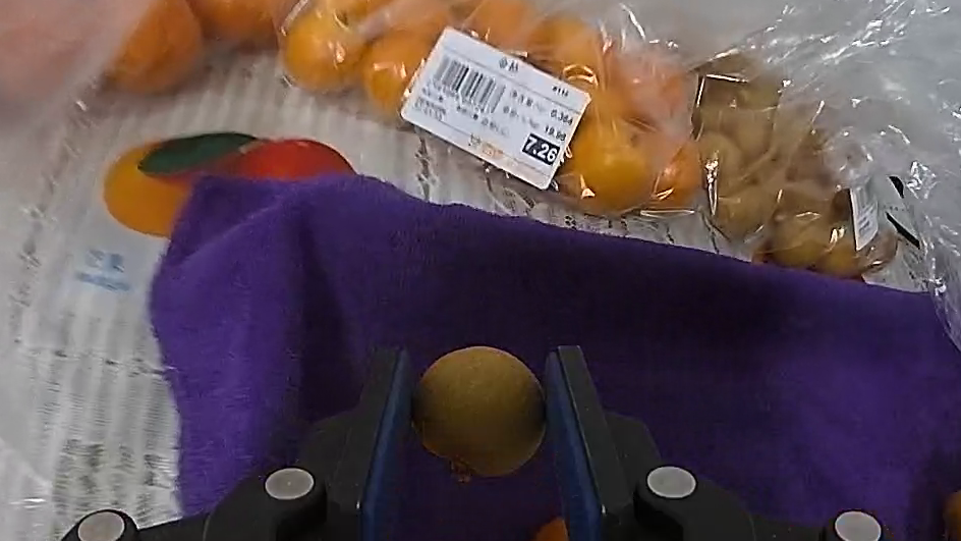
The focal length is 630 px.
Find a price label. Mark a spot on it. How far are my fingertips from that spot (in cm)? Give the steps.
Where the fingertips would meet: pixel (476, 369), depth ≈ 13.1 cm
Price label: pixel (498, 98), depth ≈ 21.6 cm
Forward = object depth − fingertip depth = 21.6 − 13.1 = 8.5 cm
Right of the fingertips ≈ 0.7 cm
Down from the fingertips ≈ -7.2 cm
Total distance = √(forward² + right² + down²) = √(8.5² + 0.7² + (-7.2)²) = 11.2 cm
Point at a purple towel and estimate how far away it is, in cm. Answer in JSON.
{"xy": [740, 354], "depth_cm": 20.3}
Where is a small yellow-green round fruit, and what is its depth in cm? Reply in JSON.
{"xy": [479, 410], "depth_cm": 11.4}
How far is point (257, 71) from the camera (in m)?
0.224
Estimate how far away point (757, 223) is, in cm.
23.9
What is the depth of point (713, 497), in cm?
7.2
